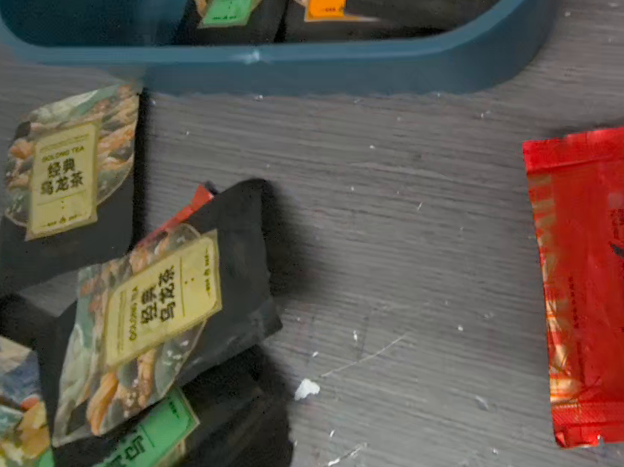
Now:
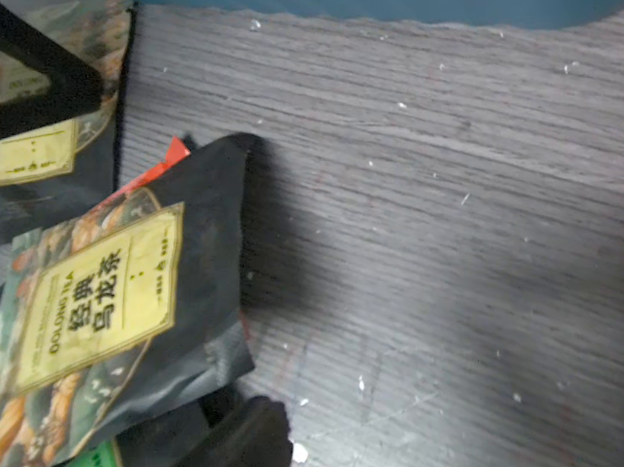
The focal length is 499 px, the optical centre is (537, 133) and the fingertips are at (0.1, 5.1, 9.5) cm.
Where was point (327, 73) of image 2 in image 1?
[316, 128]
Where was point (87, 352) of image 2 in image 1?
[159, 335]
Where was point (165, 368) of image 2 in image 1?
[220, 334]
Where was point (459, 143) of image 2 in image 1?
[413, 169]
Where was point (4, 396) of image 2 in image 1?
[98, 374]
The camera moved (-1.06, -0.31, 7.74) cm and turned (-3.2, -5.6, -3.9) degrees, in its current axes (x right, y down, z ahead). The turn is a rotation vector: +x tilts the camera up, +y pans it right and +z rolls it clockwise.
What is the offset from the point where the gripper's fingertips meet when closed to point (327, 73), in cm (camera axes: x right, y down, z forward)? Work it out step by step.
In image 1: (316, 128)
Lens distortion: small
Without the rotation = (316, 128) rotated by (3.2, 5.6, 3.9) degrees = (373, 88)
Disparity in x = 373 - 327 = 46 px
Pixels from centre = 373 - 537 = -164 px
Depth = (focal length * move right - pixels from centre * move ahead) / disparity = (499 * (-1.06) - (-164) * 7.74) / 46 = (-528.94 - (-1269.36)) / 46 = 740.42 / 46 = 16.1 cm
Right of the camera = (x - centre x) * depth / focal length = (327 - 537) * 16.1 / 499 = -6.8 cm
Down from the camera = (y - centre y) * depth / focal length = (73 - 133) * 16.1 / 499 = -1.9 cm
From the fingertips = (right, down, depth) - fingertips = (-6.8, -1.9, 16.1) - (0.1, 5.1, 9.5) = (-6.9, -7.0, 6.6) cm
Would the fingertips close on that exact spot? no
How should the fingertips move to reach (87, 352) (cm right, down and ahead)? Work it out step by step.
In image 1: (159, 335)
Lens distortion: small
Without the rotation = (159, 335) rotated by (3.2, 5.6, 3.9) degrees = (226, 269)
Disparity in x = 226 - 87 = 139 px
Pixels from centre = 226 - 537 = -311 px
Depth = (focal length * move right - pixels from centre * move ahead) / disparity = (499 * (-1.06) - (-311) * 7.74) / 139 = (-528.94 - (-2407.14)) / 139 = 1878.2 / 139 = 13.5 cm
Right of the camera ≈ -12.2 cm
Down from the camera ≈ 5.5 cm
From the fingertips = (right, down, depth) - fingertips = (-12.2, 5.5, 13.5) - (0.1, 5.1, 9.5) = (-12.3, 0.4, 4.0) cm
Would the fingertips close on that exact spot? no
